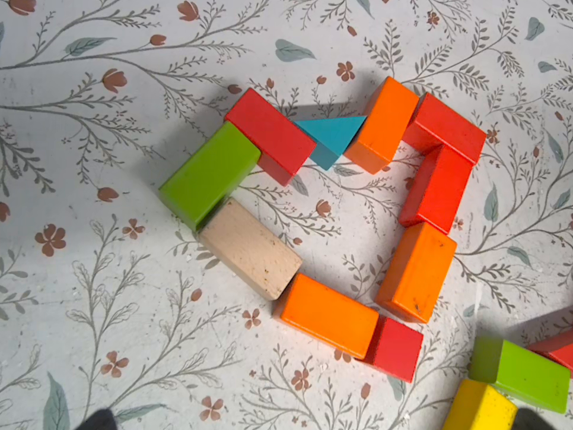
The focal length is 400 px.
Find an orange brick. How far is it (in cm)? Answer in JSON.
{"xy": [425, 253], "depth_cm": 27.6}
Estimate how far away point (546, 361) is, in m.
0.28
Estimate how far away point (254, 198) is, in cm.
27.9
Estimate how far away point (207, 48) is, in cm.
29.4
